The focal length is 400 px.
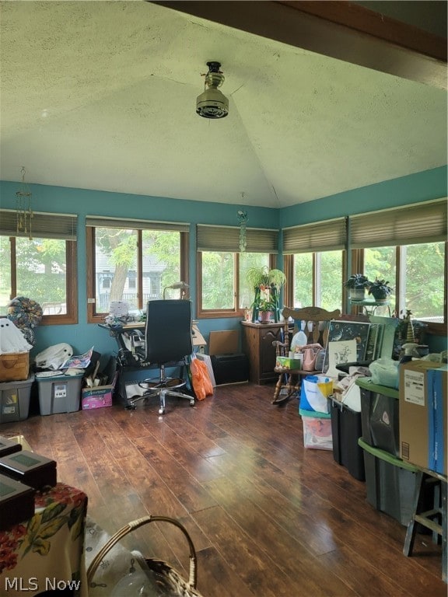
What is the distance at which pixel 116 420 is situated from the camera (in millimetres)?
3838

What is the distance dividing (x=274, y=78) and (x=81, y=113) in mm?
1726

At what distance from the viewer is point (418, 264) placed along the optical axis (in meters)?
3.78

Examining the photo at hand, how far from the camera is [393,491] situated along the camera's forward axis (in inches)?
85.7

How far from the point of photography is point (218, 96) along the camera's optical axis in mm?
2854

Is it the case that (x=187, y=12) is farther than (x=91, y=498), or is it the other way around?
(x=91, y=498)

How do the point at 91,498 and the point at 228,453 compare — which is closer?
the point at 91,498

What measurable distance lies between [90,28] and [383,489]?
2894mm

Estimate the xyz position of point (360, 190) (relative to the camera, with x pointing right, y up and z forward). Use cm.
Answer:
(150, 119, 435)

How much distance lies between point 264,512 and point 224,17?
2349 millimetres

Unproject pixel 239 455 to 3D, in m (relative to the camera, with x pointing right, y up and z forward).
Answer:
(0.12, -1.20, 3.01)

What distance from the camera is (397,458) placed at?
211 centimetres

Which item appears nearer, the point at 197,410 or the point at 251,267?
the point at 197,410

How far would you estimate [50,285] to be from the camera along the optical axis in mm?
4449

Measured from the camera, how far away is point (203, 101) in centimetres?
287

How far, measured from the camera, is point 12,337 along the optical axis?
12.6 feet

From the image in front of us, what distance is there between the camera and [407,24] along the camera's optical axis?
143 centimetres

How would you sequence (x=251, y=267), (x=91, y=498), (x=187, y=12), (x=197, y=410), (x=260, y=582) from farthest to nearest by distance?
1. (x=251, y=267)
2. (x=197, y=410)
3. (x=91, y=498)
4. (x=260, y=582)
5. (x=187, y=12)

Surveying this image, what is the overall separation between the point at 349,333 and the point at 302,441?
1.08 metres

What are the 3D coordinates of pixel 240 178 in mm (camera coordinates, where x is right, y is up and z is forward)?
(210, 1510, 4969)

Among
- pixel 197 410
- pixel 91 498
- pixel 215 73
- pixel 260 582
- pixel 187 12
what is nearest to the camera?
pixel 187 12

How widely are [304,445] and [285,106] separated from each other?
114 inches

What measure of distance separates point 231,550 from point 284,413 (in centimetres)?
211
